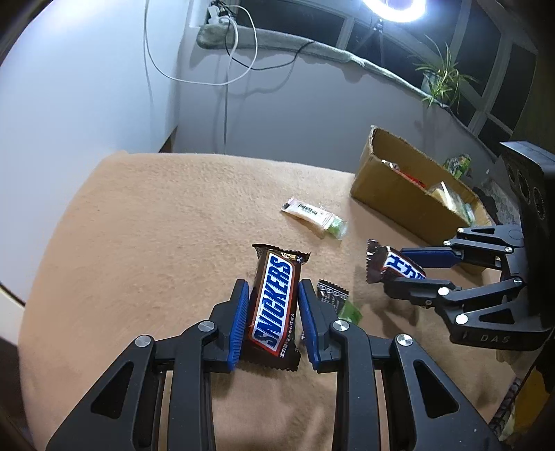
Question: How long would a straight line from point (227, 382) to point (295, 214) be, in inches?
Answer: The distance is about 6.0 in.

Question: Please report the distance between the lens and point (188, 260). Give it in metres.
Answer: Somewhere near 0.150 m.

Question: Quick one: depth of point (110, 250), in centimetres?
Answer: Approximately 13.6 cm.

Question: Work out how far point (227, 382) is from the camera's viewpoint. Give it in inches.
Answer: The depth is 4.0 in.

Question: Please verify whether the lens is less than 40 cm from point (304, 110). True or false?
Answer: false

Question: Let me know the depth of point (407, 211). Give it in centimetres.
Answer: Somewhere near 21.8 cm.

